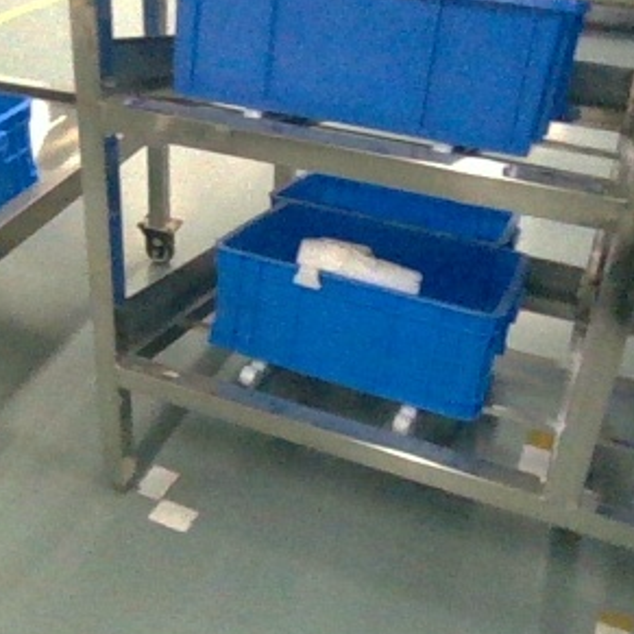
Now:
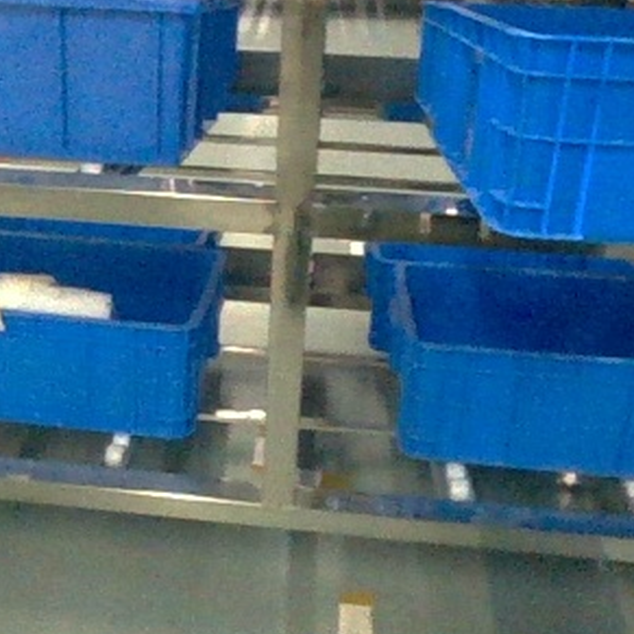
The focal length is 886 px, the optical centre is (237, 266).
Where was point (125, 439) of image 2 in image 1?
[412, 411]
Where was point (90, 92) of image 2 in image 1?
[455, 77]
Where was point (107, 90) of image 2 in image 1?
[472, 77]
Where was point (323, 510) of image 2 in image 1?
[607, 517]
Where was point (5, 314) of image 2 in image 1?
[322, 275]
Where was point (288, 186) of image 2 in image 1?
out of view
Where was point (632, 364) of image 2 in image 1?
out of view
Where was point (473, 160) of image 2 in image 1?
out of view
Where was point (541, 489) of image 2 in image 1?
out of view
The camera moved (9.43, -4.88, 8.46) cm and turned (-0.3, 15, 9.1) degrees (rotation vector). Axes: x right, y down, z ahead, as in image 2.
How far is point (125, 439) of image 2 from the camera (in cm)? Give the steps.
In image 1: (412, 411)
Lens distortion: small
Corrected for the turn = (412, 411) rotated by (0.3, -15, -9.1) degrees = (199, 393)
Parallax in x = 199 - 125 = 74 px
Pixels from centre = 199 - 237 = -38 px
Depth = (focal length * move right - pixels from centre * move ahead) / parallax = (886 * 9.43 - (-38) * 8.46) / 74 = (8354.98 - (-321.48)) / 74 = 8676.46 / 74 = 117.2 cm
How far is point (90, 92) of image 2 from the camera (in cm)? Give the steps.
In image 1: (455, 77)
Lens distortion: small
Corrected for the turn = (455, 77) rotated by (0.3, -15, -9.1) degrees = (188, 64)
Parallax in x = 188 - 90 = 98 px
Pixels from centre = 188 - 237 = -49 px
Depth = (focal length * move right - pixels from centre * move ahead) / parallax = (886 * 9.43 - (-49) * 8.46) / 98 = (8354.98 - (-414.54)) / 98 = 8769.52 / 98 = 89.5 cm
